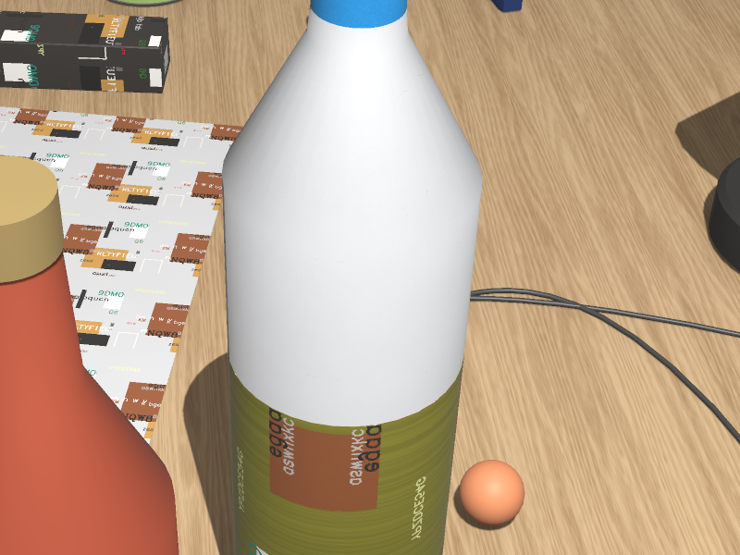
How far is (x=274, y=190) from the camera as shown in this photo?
1.464 ft

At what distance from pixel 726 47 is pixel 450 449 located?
0.59 meters

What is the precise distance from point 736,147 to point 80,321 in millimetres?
442

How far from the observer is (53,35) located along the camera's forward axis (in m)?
0.93

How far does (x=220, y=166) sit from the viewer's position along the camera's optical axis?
88.2 centimetres

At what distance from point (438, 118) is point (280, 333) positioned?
0.09 meters

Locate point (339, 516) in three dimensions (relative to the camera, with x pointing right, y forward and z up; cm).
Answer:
(-1.1, 52.0, -8.8)

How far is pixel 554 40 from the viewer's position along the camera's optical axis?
1025 millimetres

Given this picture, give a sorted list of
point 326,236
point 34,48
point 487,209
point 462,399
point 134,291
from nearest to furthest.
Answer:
point 326,236
point 462,399
point 134,291
point 487,209
point 34,48

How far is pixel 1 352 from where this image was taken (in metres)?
0.36

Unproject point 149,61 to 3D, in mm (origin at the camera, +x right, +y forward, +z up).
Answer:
(-146, 931, 143)

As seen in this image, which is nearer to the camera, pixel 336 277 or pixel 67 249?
pixel 336 277

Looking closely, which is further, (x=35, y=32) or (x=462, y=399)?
(x=35, y=32)

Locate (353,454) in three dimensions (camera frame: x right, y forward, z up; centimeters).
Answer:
(-0.6, 49.9, -6.3)

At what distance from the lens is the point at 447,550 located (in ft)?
2.13

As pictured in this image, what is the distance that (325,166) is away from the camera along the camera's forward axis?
438 millimetres

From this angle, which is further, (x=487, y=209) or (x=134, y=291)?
(x=487, y=209)

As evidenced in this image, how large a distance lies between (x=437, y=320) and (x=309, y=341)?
44 millimetres

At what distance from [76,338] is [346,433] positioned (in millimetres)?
143

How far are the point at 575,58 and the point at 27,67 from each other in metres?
0.38

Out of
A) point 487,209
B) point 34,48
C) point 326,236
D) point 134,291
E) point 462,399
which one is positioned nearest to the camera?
point 326,236

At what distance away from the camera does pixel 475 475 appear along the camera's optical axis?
2.125 feet

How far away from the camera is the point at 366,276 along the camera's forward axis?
1.472ft
